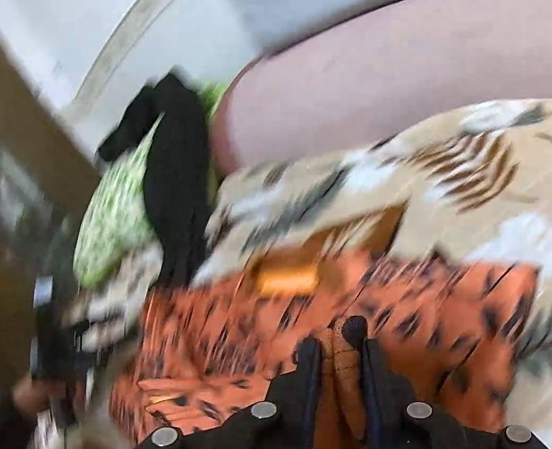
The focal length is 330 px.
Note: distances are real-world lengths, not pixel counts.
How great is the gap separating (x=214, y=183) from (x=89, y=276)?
462 mm

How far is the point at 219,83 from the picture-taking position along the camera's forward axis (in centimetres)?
80.9

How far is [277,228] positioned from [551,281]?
0.353 metres

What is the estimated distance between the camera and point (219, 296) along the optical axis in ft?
1.329

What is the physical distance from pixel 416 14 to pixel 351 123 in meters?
0.198

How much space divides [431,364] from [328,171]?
318 mm

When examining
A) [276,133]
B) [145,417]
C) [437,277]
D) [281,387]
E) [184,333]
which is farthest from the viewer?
[276,133]

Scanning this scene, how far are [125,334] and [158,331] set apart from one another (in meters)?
0.054

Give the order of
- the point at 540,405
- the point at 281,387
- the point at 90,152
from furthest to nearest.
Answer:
the point at 90,152, the point at 540,405, the point at 281,387

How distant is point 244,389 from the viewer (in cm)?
24.2

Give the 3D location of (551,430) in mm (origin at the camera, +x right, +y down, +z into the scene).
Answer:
(158, 120, 112)

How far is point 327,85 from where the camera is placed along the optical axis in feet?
1.509

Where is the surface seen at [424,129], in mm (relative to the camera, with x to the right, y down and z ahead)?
(183, -125, 374)

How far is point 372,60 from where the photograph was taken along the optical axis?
409 mm

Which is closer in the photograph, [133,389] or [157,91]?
[133,389]

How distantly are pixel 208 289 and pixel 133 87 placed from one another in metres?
0.897

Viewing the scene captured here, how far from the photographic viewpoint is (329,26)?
0.494m

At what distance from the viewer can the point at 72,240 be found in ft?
3.954

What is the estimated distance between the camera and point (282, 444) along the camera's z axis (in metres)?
0.067

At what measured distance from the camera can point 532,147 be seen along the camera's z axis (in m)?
0.267

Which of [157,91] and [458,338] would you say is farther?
[157,91]

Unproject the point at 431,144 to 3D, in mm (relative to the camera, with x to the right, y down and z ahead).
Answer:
(186, -102, 362)

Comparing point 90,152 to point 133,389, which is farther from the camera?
point 90,152
